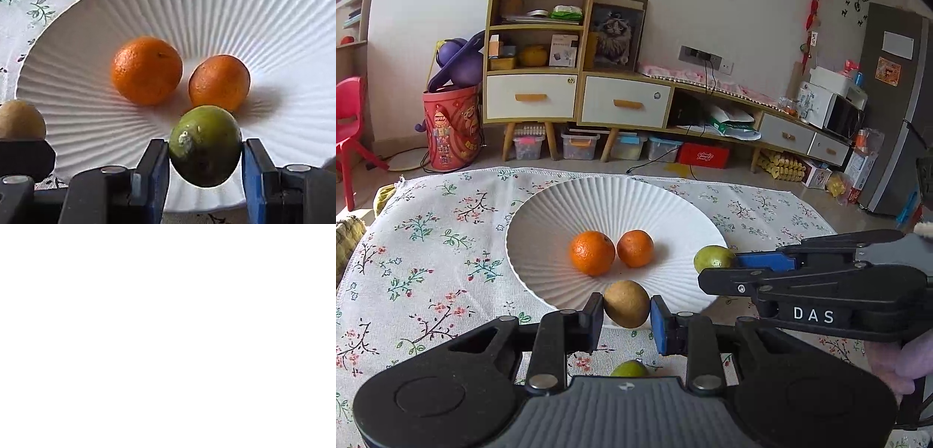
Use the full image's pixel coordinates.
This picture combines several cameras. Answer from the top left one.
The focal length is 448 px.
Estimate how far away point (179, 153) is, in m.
0.136
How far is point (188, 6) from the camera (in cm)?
31.9
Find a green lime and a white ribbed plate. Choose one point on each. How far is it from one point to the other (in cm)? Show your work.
Green lime: pixel (205, 145), depth ≈ 13.4 cm
White ribbed plate: pixel (297, 10), depth ≈ 29.2 cm
Difference across the image ≈ 8.2 cm
Depth difference = 29.2 − 13.4 = 15.8 cm
Distance = √(difference across the image² + depth difference²) = √(8.2² + 15.8²) = 17.8 cm
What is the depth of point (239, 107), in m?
0.261
